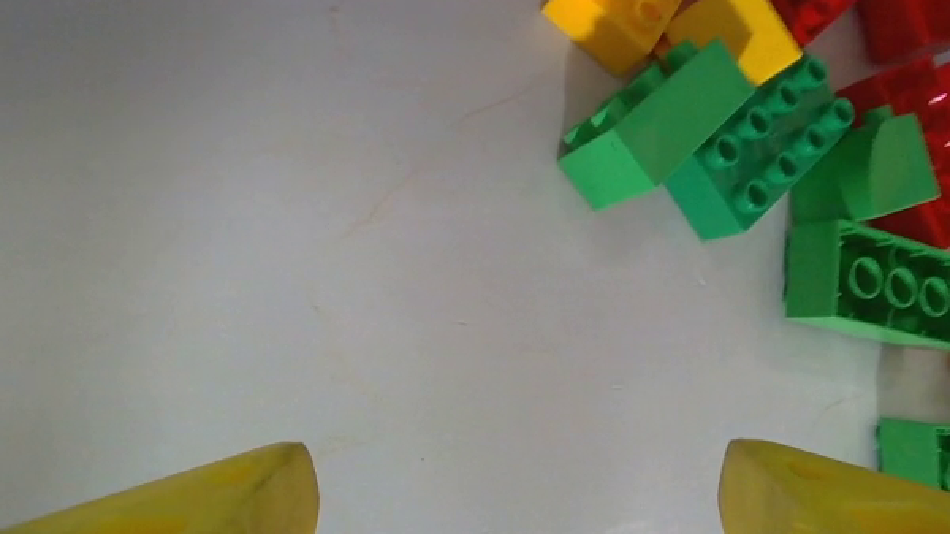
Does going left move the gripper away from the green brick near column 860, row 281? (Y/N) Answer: Y.
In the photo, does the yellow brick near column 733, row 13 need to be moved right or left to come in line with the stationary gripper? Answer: Left.
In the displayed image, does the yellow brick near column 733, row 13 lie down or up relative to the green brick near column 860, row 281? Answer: Up.
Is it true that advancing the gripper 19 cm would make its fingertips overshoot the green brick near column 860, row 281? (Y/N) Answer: Y.
